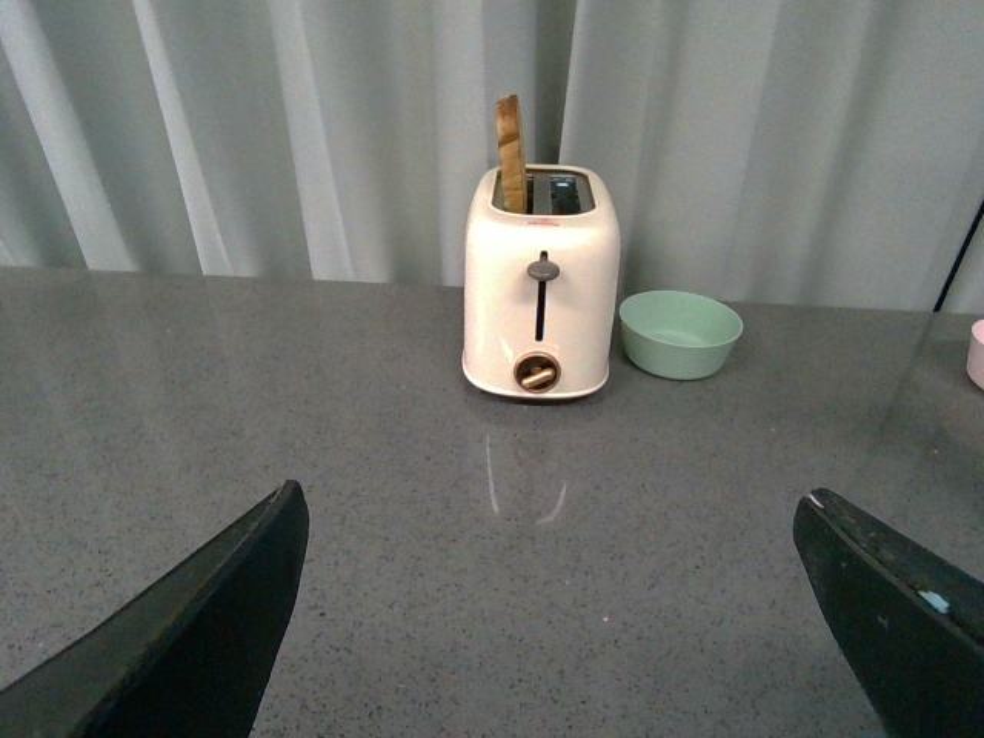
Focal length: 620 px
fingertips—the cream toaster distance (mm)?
about 373 mm

